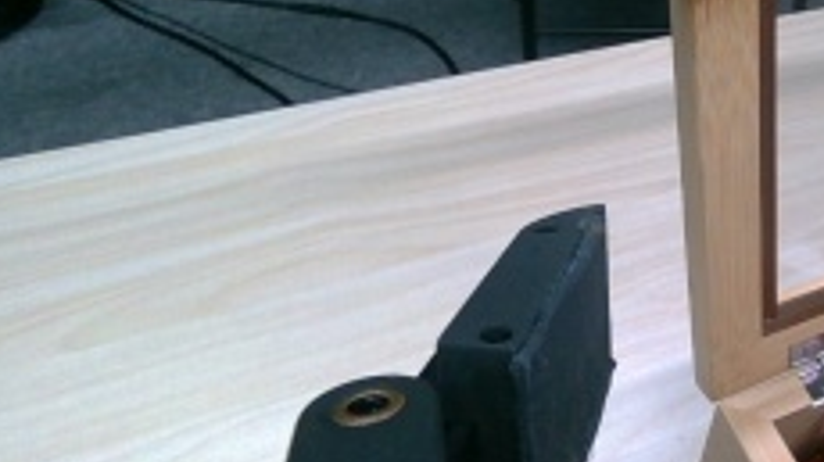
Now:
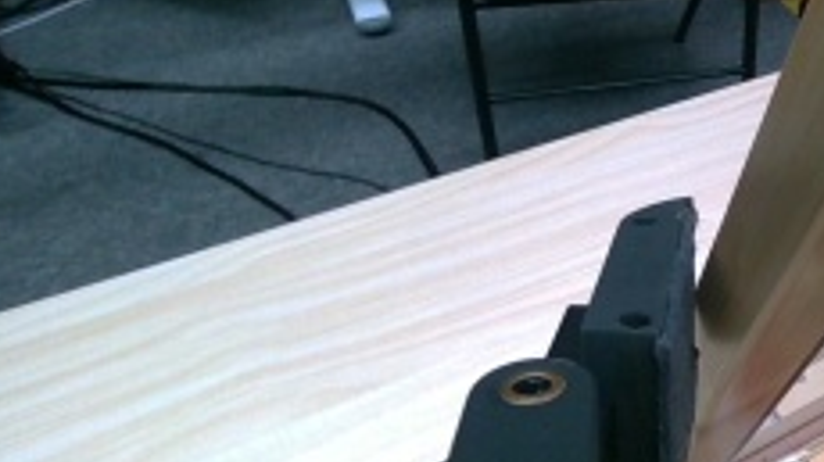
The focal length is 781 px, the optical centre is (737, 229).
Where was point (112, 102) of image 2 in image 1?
[161, 5]
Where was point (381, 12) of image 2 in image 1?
out of view
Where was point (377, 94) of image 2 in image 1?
[421, 23]
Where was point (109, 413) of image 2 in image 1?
[194, 245]
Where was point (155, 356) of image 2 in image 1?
[238, 198]
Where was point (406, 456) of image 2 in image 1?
hidden
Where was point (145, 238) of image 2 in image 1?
hidden
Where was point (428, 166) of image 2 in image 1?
hidden
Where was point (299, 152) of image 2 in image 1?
[340, 71]
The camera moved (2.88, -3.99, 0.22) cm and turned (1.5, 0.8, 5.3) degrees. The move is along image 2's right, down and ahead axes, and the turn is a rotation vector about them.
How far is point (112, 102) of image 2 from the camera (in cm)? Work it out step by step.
In image 1: (161, 5)
Lens distortion: small
Corrected for the turn = (161, 5) rotated by (-1.5, -0.8, -5.3) degrees = (130, 79)
Disparity in y = 79 - 102 = -23 px
Pixels from centre = 79 - 229 = -150 px
Depth = (focal length × move down - pixels from centre × move ahead) / disparity = (781 × (-3.99) - (-150) × 0.22) / (-23) = (-3116.19 - (-33)) / (-23) = -3083.19 / (-23) = 134.1 cm
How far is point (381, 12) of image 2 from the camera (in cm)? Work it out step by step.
In image 1: out of view, so can't triangulate
Depth by eye ≈ 154.2 cm
